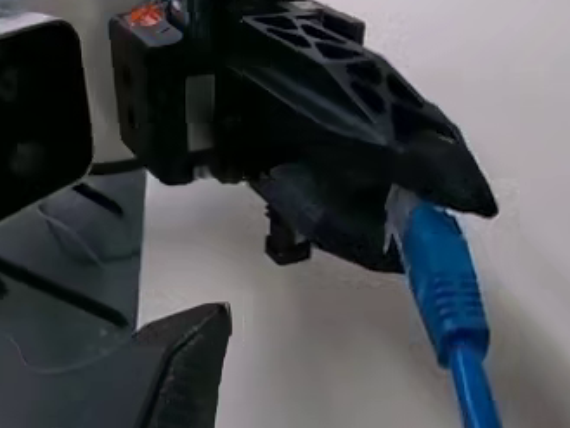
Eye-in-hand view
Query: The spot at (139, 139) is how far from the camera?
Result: Its depth is about 6.9in.
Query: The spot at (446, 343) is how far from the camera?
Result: Its depth is about 4.6in.
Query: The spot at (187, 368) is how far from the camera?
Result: Its depth is about 3.2in.
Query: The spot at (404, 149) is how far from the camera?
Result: Its depth is about 5.0in.
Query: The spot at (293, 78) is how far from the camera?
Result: Its depth is about 5.9in.
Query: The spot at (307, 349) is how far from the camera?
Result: Its depth is about 9.2in.
